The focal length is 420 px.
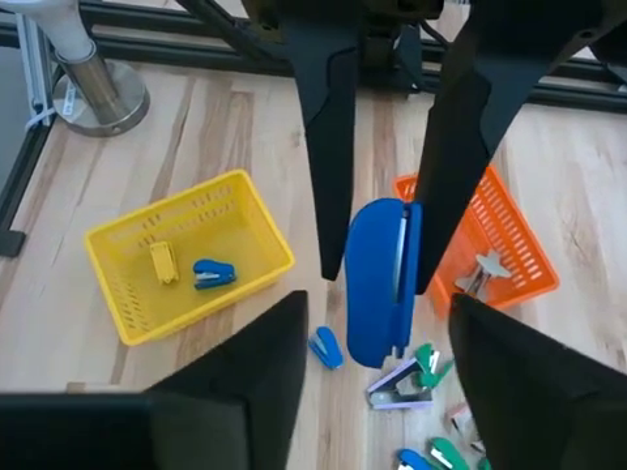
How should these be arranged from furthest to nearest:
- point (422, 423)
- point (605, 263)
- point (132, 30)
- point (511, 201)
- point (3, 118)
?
point (3, 118) > point (132, 30) > point (605, 263) > point (511, 201) > point (422, 423)

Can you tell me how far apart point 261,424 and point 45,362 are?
402 millimetres

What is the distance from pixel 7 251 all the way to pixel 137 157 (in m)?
0.154

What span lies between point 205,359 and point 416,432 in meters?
0.357

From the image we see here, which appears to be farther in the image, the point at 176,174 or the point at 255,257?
the point at 176,174

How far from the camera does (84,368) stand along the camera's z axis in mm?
386

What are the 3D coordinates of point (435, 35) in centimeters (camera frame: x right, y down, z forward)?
(16.3, -26.5, 55.4)

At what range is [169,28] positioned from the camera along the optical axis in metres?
0.549

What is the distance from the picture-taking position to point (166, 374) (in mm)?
387

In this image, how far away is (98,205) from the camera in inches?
17.87

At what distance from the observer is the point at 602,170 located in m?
0.505

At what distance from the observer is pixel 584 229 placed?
18.45 inches

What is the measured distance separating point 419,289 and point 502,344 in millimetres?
31

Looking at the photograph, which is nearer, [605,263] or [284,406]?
[284,406]

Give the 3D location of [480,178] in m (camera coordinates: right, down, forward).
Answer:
(0.038, -0.013, 0.095)

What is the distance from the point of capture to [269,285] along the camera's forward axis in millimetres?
425

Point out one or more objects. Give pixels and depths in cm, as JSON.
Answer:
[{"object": "orange basket", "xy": [503, 242], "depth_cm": 43.1}, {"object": "wooden table", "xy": [575, 171], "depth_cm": 50.2}, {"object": "blue stapler", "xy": [378, 294], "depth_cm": 9.4}, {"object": "yellow basket", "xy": [184, 248], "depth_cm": 43.6}]

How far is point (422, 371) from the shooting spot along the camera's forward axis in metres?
0.382
